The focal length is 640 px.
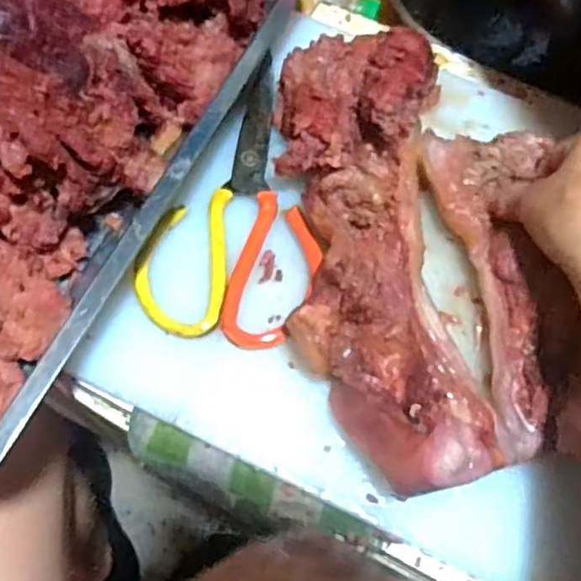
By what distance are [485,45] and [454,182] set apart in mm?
346

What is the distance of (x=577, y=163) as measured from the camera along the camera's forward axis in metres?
0.35

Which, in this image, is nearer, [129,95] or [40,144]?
[40,144]

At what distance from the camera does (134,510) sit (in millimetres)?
982

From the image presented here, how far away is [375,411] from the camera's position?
0.35 meters

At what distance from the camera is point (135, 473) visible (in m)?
1.00

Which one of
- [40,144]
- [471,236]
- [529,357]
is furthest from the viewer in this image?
[471,236]

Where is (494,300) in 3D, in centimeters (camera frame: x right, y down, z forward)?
(12.3, 0.6, 39.3)

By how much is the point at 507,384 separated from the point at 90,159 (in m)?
0.27

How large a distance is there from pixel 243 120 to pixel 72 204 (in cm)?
14.8

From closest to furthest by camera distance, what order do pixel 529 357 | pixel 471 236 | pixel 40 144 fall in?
pixel 40 144 < pixel 529 357 < pixel 471 236

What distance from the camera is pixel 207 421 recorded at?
1.253ft

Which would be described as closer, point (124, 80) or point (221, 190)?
point (124, 80)

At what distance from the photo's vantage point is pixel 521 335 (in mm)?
381

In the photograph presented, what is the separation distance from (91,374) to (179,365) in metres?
0.05

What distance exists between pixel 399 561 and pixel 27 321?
10.11 inches

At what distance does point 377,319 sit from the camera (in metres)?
0.36

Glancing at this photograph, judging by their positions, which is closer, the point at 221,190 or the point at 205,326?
the point at 205,326

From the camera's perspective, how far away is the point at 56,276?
0.39m

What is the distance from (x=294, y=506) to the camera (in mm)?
382

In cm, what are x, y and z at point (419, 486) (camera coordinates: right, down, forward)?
(6.4, 9.8, 32.1)

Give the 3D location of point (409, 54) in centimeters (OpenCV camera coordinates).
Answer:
(7.6, -15.0, 41.7)

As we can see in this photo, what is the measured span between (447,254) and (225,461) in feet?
0.65
